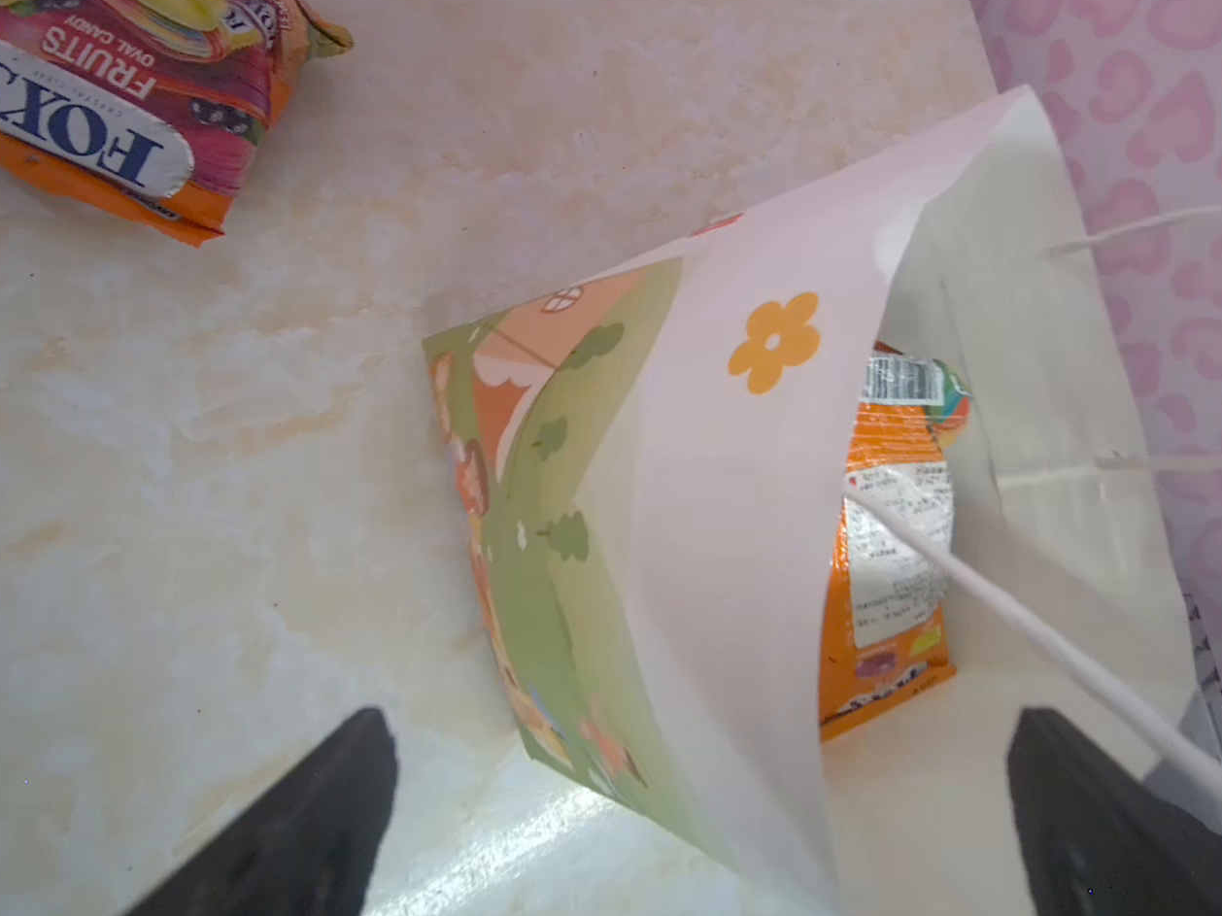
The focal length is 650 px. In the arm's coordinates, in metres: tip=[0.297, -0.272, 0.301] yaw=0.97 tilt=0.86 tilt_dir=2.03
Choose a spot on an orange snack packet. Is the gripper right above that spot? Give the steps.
Orange snack packet: pixel (112, 76)
Where the gripper would land: (432, 606)
Gap right in the image ≈ -0.152 m
Gap up in the image ≈ 0.205 m
Image right, in the arm's axes = (cos(yaw), sin(yaw)) = (cos(0.97), sin(0.97)) = (0.565, 0.825)
Image up, in the arm's axes = (-sin(yaw), cos(yaw)) = (-0.825, 0.565)
Move = gap right * image right + gap up * image up = -0.152 * (0.565, 0.825) + 0.205 * (-0.825, 0.565) = (-0.255, -0.010) m
Target = tip + move = (0.297, -0.272) + (-0.255, -0.010) = (0.042, -0.282) m
Length of the move = sqrt((-0.255)^2 + (-0.010)^2) = 0.255 m
Lined up (within 0.02 m)? 0.255 >= 0.02, so no
